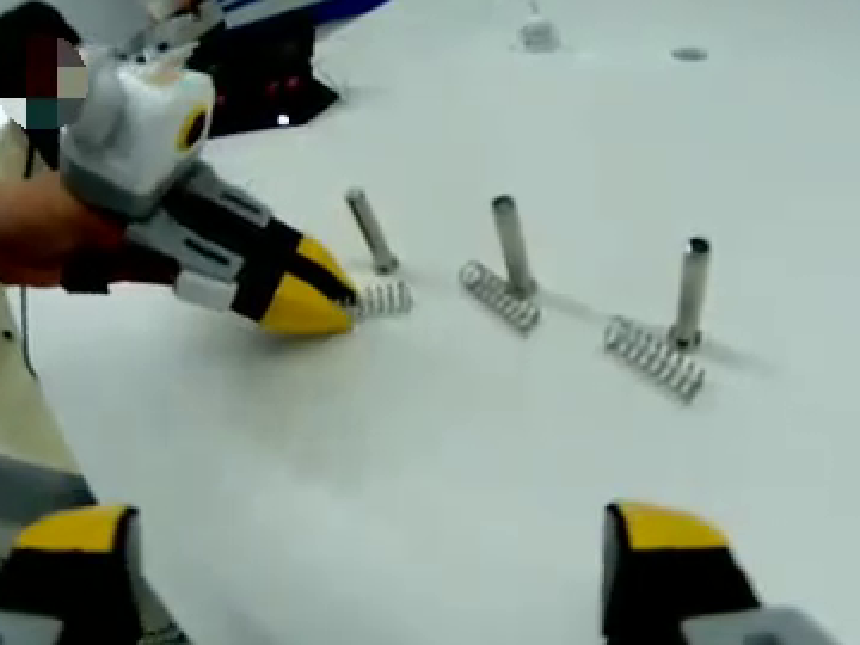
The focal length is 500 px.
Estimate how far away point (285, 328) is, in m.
0.268
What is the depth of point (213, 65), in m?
0.645
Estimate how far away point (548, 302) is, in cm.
25.0
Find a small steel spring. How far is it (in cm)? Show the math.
Location: (383, 299)
Endpoints: (353, 303), (412, 295)
Span in pixels = √((412 − 353)² + (303 − 295)²) = 60 px
Physical span ≈ 3.6 cm
Depth = focal length × physical span ÷ span in pixels = 500 × 3.6 ÷ 60 = 30.0 cm
